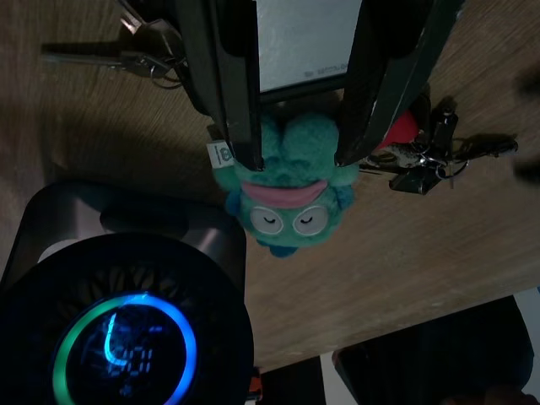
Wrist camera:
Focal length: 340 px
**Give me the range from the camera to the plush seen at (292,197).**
I'd say 20.3 cm.

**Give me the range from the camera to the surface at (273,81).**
I'd say 17.4 cm.

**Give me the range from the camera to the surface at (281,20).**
I'd say 14.8 cm.

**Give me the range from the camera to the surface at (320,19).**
I'd say 15.0 cm.

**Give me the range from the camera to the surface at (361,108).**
I'd say 8.4 cm.

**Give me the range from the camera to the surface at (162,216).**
I'd say 26.5 cm.

